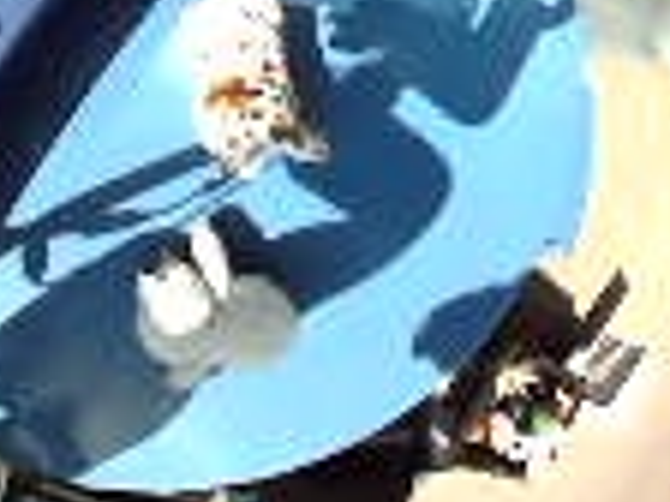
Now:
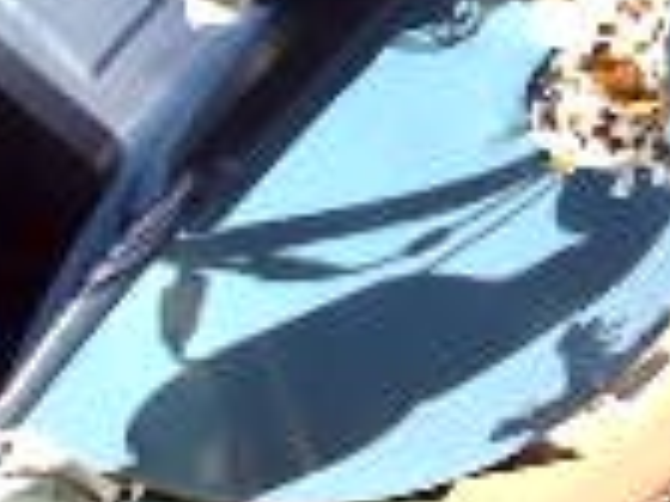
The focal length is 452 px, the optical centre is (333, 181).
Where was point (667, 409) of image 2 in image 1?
out of view
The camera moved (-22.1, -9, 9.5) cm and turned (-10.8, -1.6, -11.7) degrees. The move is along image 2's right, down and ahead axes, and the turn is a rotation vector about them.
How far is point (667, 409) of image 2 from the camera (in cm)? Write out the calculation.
Same point in image 1: out of view, so can't triangulate
Estimated depth ≈ 260.6 cm
